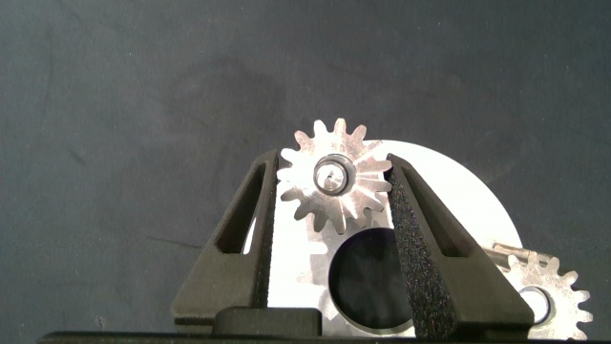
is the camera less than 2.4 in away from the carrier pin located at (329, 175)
no
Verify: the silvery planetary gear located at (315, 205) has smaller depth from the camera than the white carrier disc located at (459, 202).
yes
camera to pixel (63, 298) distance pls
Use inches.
6.6 in
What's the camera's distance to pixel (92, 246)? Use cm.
16.9 cm
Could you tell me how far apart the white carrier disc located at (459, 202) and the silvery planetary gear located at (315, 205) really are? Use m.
0.086 m
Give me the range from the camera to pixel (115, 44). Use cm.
18.2 cm
